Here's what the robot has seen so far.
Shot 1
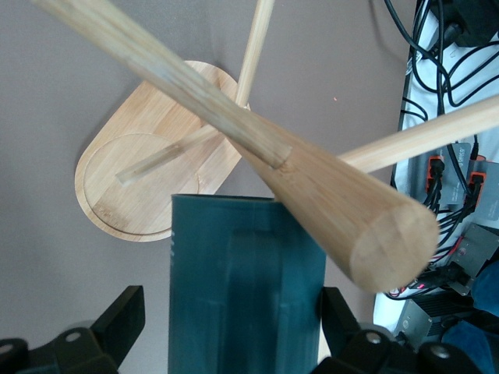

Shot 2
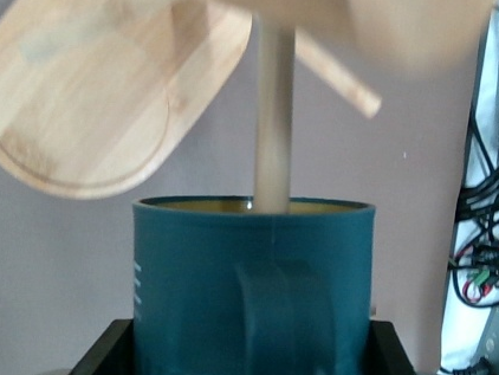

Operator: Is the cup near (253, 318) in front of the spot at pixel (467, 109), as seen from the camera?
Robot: Yes.
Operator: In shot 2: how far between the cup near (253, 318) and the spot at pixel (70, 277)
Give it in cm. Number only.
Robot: 32.9
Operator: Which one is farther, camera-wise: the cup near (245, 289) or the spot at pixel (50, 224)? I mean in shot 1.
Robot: spot at pixel (50, 224)
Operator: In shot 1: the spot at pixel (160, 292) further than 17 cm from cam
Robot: Yes.
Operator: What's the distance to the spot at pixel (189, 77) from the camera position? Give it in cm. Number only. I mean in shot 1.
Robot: 7.6
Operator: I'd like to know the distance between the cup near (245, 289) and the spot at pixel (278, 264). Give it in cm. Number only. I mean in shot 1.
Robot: 1.5
